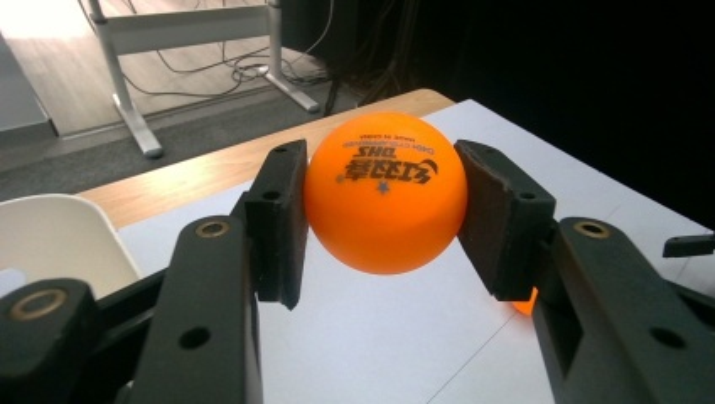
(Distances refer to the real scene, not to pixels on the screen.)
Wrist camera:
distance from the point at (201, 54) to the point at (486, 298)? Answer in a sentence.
Going straight from the point at (201, 54) to the point at (486, 298) covers 242.9 cm.

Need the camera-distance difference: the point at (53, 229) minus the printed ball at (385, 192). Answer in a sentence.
The additional distance from the camera to the point at (53, 229), beyond the printed ball at (385, 192), is 10.8 cm.

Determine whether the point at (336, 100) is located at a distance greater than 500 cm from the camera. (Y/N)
N

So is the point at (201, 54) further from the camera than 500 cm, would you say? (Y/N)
N

